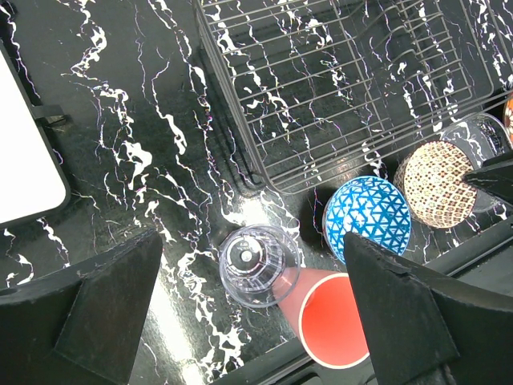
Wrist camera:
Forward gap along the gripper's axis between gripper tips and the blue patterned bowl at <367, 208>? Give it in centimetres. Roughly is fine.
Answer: Around 18cm.
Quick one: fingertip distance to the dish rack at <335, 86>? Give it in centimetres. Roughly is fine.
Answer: Around 36cm.
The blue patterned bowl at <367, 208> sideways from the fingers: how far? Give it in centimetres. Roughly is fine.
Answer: Right by 15cm.
